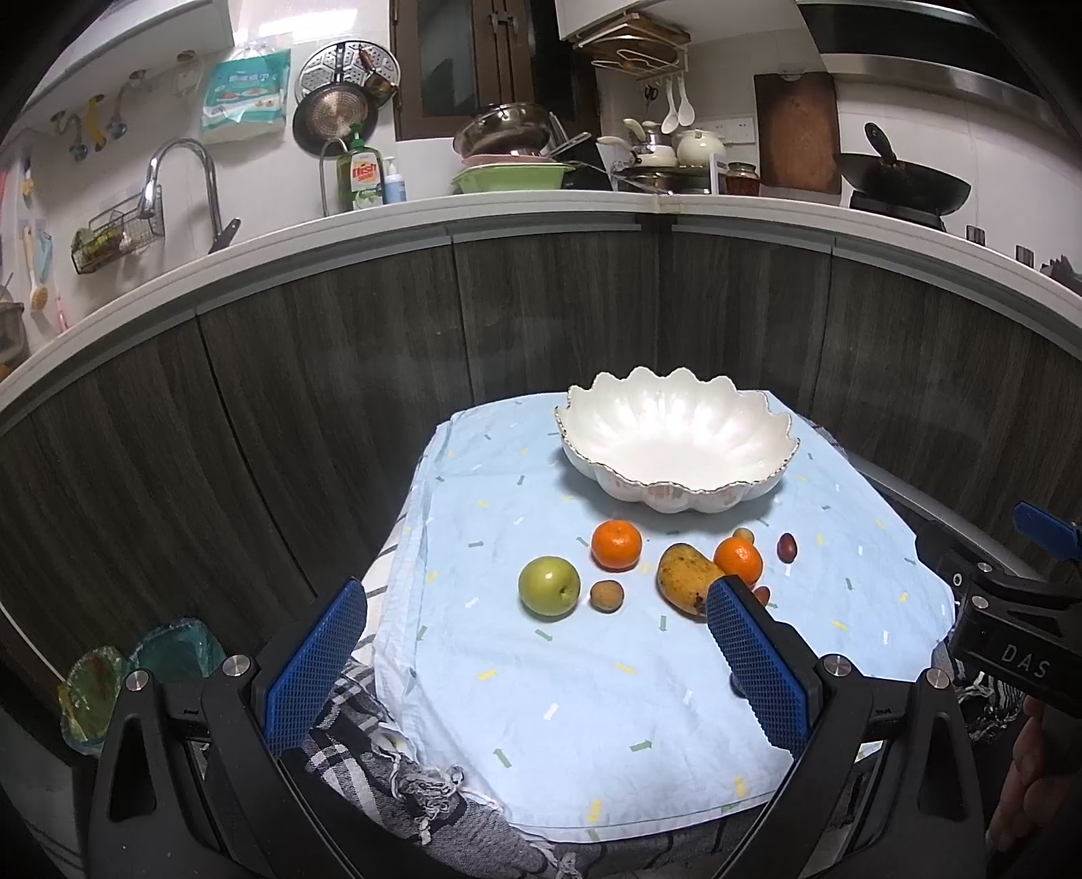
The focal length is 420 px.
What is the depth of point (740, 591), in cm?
9.4
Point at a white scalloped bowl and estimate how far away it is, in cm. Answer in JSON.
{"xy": [677, 443], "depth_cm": 52.2}
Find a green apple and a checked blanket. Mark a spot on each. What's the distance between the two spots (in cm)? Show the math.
Green apple: pixel (550, 585), depth ≈ 30.1 cm
Checked blanket: pixel (379, 758), depth ≈ 16.8 cm
Gap in the image plane ≈ 11.4 cm
Depth gap = 30.1 − 16.8 = 13.3 cm
Straight-line distance = √(gap in the image plane² + depth gap²) = √(11.4² + 13.3²) = 17.5 cm
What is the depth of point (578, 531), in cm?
40.2
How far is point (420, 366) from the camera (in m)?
0.63
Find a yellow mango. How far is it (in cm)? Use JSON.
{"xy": [687, 579], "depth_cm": 29.9}
